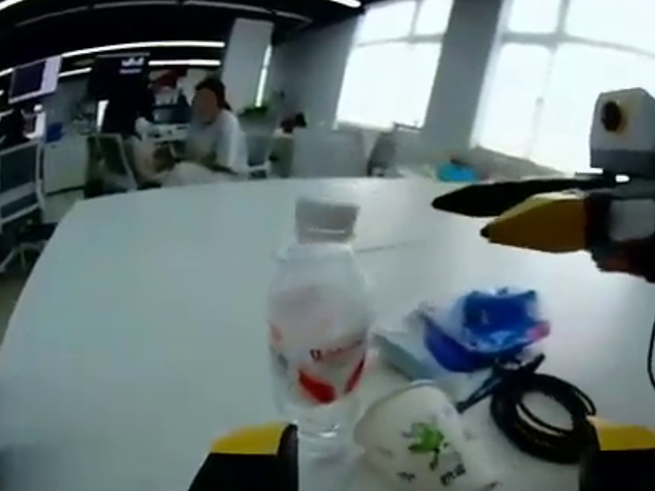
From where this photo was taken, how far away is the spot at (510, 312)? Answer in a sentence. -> It's about 1.2 feet away.
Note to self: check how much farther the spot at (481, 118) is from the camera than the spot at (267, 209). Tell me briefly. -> Just about 6.3 feet.
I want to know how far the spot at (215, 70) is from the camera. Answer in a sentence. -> I'd estimate 17.4 feet.
